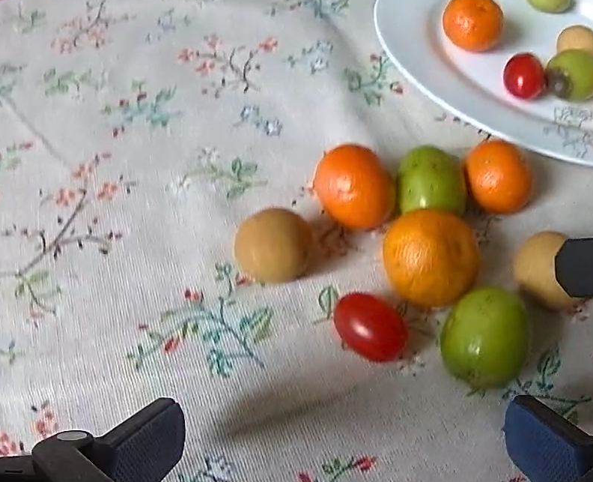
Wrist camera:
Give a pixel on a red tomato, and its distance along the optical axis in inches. (369, 325), 6.8 inches
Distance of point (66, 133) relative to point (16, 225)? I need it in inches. 2.2 inches.
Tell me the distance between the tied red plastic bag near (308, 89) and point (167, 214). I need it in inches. Tied red plastic bag not visible.
